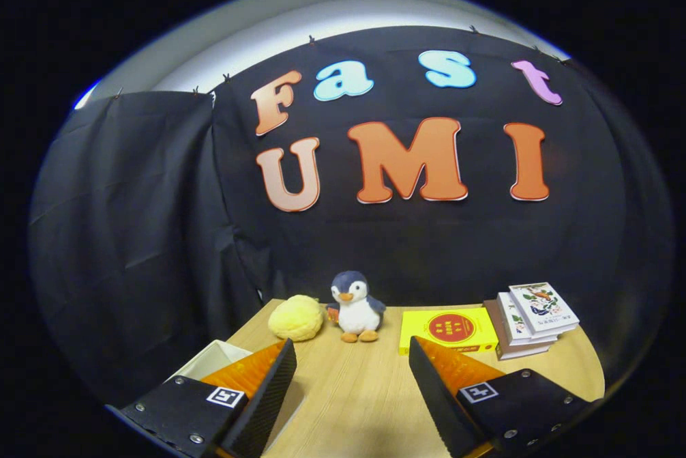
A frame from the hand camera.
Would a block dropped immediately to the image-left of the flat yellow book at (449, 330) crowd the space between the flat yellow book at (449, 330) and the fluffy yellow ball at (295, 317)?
Yes.
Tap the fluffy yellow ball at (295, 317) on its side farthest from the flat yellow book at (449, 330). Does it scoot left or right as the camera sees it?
Right.
